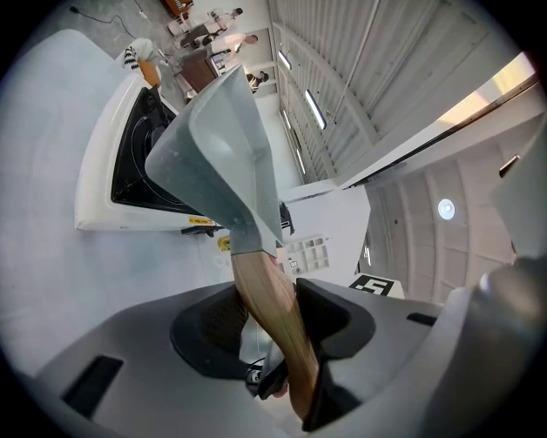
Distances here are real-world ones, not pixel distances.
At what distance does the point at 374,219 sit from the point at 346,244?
445.8cm

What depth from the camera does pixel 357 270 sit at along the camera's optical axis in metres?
5.302

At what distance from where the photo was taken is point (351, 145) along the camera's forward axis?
219.8 centimetres

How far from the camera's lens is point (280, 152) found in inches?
227.63

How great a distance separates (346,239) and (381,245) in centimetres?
465.5

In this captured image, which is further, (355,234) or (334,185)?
(355,234)

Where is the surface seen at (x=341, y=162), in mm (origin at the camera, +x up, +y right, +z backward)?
(1373, 1640, -2840)

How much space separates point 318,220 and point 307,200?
0.658 m

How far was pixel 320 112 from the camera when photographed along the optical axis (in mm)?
2336

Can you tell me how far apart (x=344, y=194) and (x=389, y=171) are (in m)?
2.245

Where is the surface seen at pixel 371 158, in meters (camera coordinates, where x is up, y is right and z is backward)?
(0.833, 1.363, -1.484)

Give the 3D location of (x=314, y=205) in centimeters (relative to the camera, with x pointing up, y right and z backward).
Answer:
(40.7, 120.7, -372.3)

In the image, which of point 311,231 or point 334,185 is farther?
point 311,231

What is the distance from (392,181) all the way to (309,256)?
4291 millimetres

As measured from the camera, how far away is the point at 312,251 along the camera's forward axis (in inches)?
144.11

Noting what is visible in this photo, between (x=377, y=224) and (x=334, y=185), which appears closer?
(x=334, y=185)

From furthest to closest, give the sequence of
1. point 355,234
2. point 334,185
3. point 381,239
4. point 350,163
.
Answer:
1. point 381,239
2. point 355,234
3. point 334,185
4. point 350,163

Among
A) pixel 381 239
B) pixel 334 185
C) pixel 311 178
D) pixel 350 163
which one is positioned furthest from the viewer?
pixel 381 239

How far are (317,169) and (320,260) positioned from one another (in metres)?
3.238

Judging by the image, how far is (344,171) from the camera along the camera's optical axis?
237.7cm

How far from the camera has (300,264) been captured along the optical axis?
3702 millimetres

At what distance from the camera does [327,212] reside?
3696 mm

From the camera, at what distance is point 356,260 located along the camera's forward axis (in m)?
3.698
